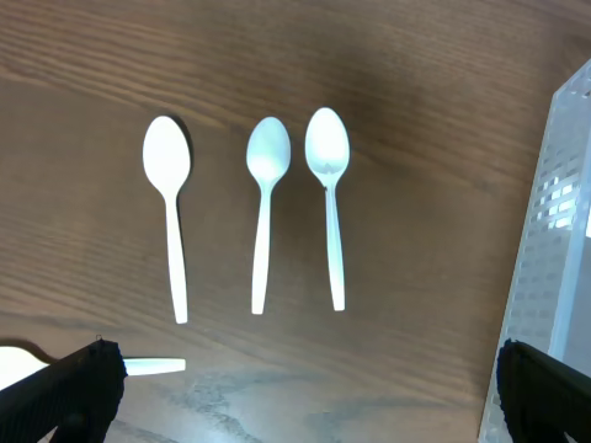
**How far off is the white spoon at <168, 154> from the hand's fingertips? Tell me briefly.**
27.8cm.

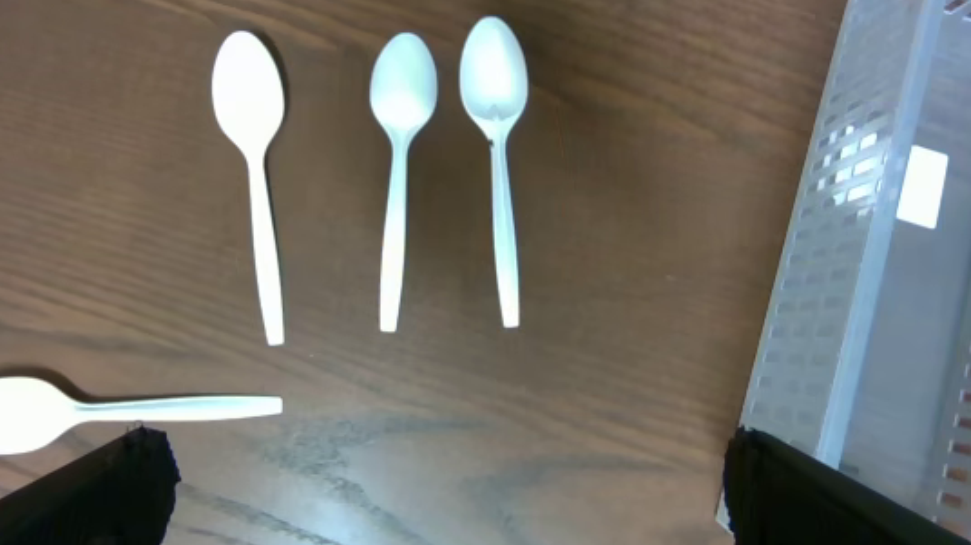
**How far off is the white spoon at <6, 415> from the hand's fingertips? Tell me briefly.**
30.7cm.

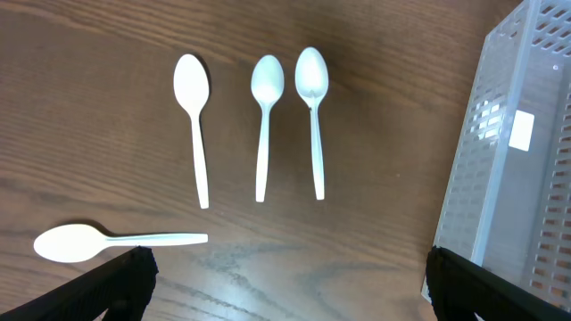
**How far off is the white spoon at <68, 244> from the hand's fingertips? Tell me briefly.**
31.1cm.

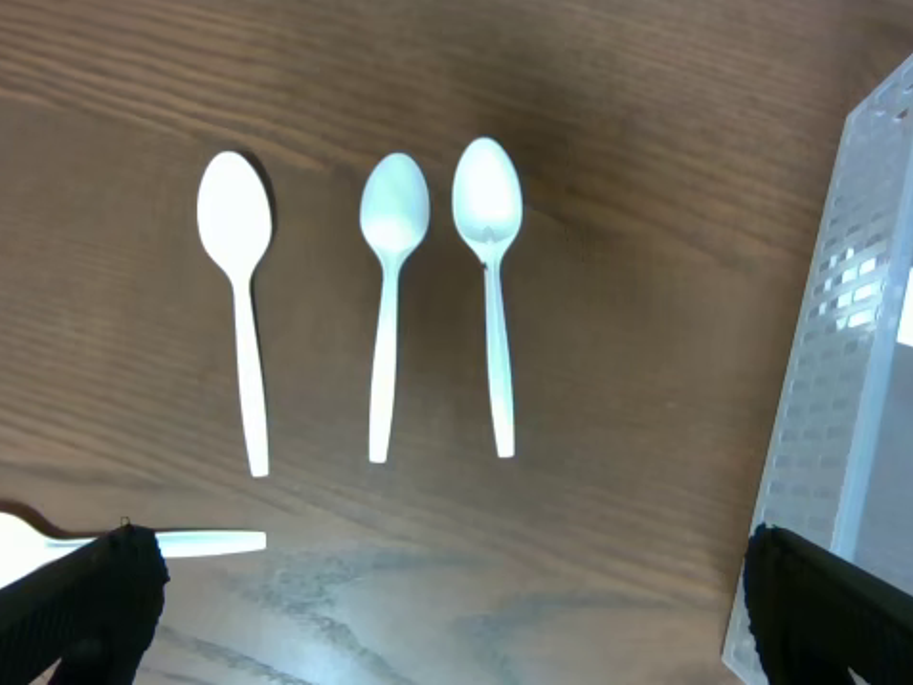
**How far off is the white basket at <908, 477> from the hand's fingertips? Tell me briefly.**
34.0cm.

